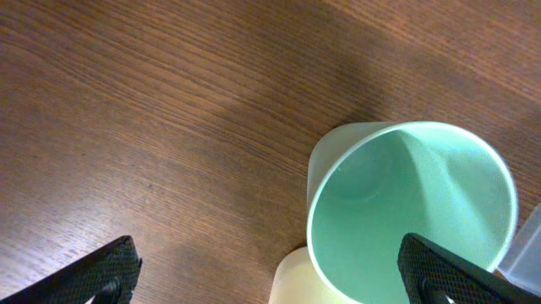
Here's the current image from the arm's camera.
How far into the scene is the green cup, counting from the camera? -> around 16.3 centimeters
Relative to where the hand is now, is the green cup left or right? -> right
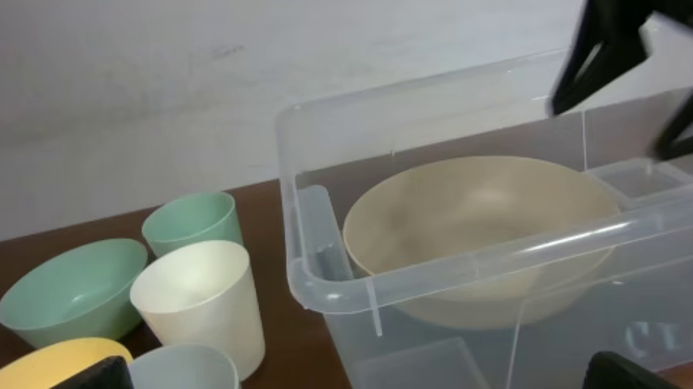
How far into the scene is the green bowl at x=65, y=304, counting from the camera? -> around 43.5 centimeters
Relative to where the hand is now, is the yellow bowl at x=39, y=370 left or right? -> left
